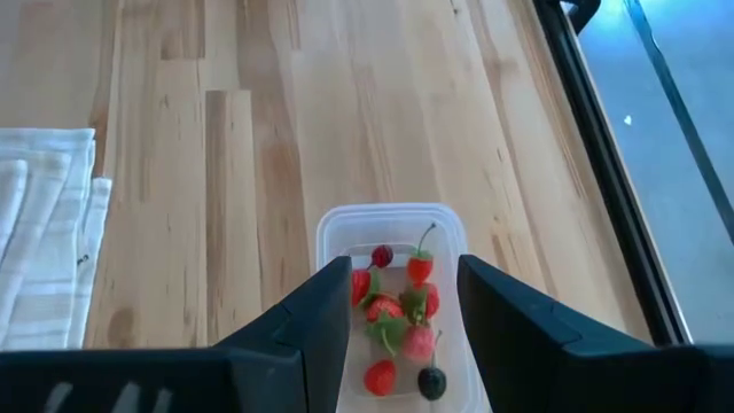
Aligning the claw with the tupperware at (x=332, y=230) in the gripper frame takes 5.0 cm to the left and 8.4 cm down.
